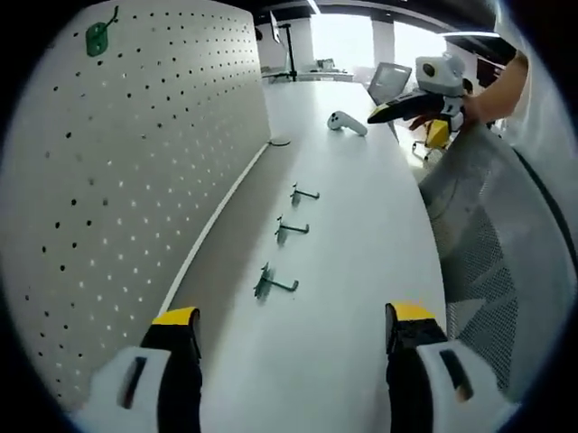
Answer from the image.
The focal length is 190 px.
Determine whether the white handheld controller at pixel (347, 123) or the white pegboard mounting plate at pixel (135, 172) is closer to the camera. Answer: That's the white pegboard mounting plate.
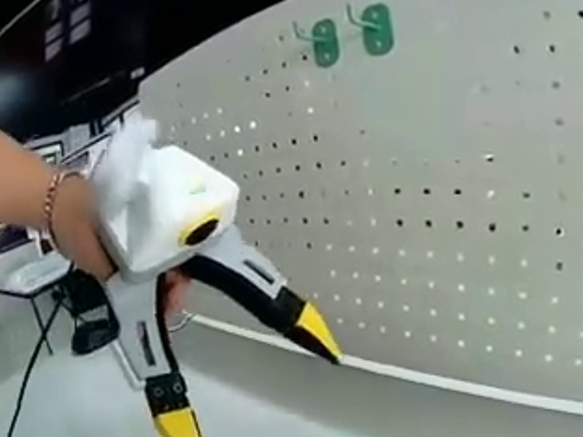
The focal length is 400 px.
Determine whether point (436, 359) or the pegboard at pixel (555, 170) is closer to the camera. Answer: That's the pegboard at pixel (555, 170).
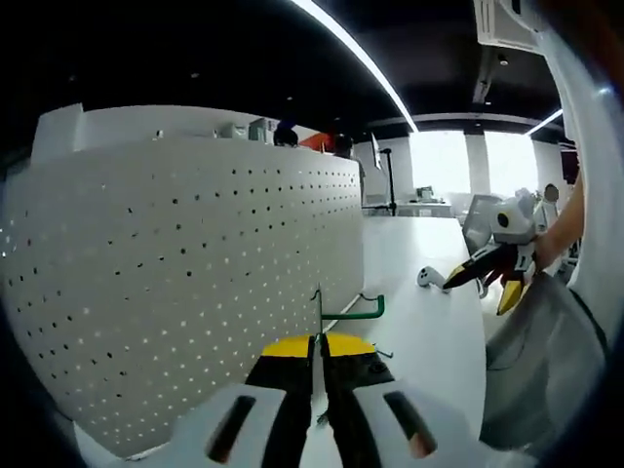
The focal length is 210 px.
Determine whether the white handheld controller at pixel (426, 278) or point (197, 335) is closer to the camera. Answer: That's point (197, 335).
